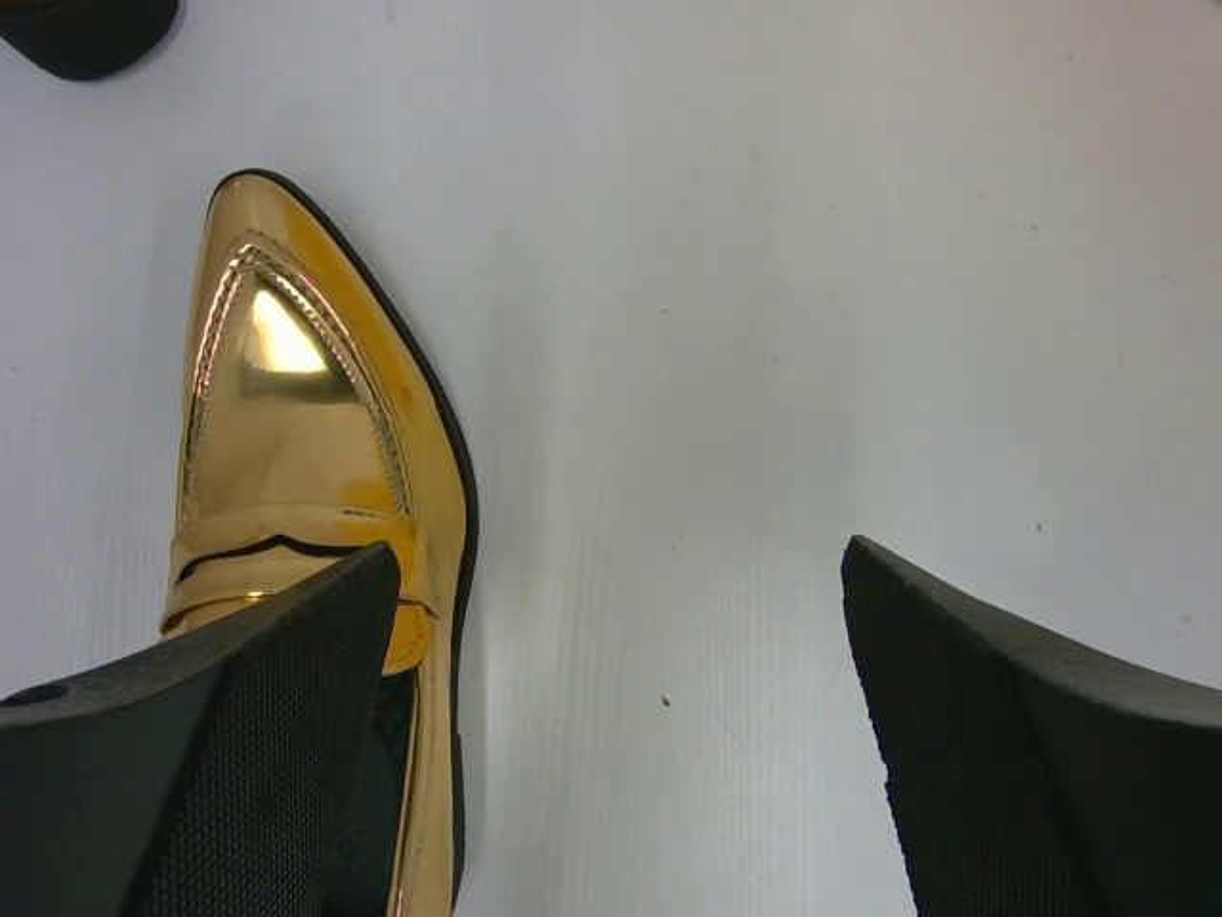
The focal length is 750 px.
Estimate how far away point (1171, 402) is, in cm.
34.5
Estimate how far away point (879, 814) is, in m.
0.32
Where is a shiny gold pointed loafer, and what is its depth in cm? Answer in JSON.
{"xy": [325, 447], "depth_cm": 24.9}
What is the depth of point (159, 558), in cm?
28.8
